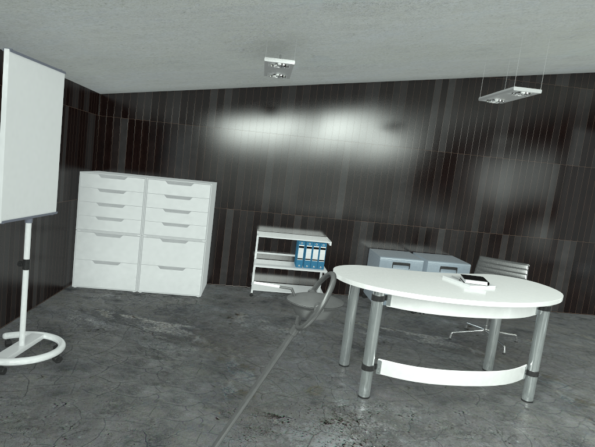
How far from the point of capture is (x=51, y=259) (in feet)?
15.4

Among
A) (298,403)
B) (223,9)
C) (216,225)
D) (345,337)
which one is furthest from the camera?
(216,225)

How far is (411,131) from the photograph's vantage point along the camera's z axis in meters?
5.82

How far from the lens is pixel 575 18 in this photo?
3437mm

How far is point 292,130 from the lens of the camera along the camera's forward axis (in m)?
5.73

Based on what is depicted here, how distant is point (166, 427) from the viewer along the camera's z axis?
2.72 metres

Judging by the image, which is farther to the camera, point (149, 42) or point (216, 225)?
point (216, 225)

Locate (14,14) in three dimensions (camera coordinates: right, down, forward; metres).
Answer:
(-1.50, -1.11, 2.73)

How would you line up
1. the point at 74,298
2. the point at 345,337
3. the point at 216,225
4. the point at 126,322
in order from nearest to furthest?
1. the point at 345,337
2. the point at 126,322
3. the point at 74,298
4. the point at 216,225

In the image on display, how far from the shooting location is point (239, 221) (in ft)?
19.1

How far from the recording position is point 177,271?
206 inches

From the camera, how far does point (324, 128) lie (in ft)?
18.9

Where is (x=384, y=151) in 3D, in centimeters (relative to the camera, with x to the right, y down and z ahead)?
(98, -81, 583)

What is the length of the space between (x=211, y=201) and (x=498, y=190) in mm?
3289

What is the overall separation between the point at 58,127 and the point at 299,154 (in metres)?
2.83

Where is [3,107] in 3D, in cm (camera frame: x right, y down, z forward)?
(-161, -64, 283)

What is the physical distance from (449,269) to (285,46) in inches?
117

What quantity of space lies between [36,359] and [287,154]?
3.39 m

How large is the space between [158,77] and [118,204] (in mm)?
1596

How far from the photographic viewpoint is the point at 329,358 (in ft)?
12.9

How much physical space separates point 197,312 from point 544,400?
293 cm

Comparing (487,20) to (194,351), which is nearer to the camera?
(487,20)

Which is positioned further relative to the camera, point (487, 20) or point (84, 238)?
point (84, 238)
